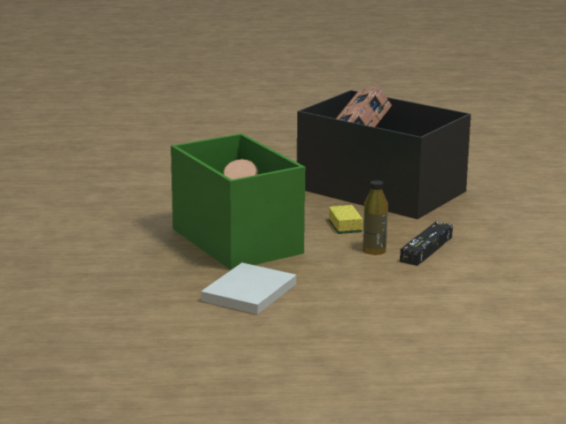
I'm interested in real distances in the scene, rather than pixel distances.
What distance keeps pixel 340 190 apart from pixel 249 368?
0.981 metres

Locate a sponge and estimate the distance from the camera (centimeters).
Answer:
(345, 219), 325.5 centimeters

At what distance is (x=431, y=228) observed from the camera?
10.533 ft

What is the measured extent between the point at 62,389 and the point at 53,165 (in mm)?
1325

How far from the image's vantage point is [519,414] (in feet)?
7.996

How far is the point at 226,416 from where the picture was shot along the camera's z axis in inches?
95.41

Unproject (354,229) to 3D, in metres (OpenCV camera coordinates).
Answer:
(0.177, 0.043, 3.268)

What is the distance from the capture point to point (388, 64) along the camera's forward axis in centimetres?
481.0

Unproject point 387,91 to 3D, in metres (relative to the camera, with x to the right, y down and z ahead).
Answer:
(0.357, -0.411, 4.479)

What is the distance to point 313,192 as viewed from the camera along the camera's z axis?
3536 millimetres

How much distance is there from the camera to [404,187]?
3356 mm

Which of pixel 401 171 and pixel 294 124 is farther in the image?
pixel 294 124

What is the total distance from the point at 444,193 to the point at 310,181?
1.179 ft

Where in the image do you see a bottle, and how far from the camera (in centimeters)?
(375, 221), 311.0 centimeters

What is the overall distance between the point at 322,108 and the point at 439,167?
386mm

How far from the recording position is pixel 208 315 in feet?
9.260

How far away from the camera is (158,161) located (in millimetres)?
3776

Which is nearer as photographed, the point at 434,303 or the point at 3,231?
the point at 434,303

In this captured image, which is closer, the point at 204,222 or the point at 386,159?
the point at 204,222
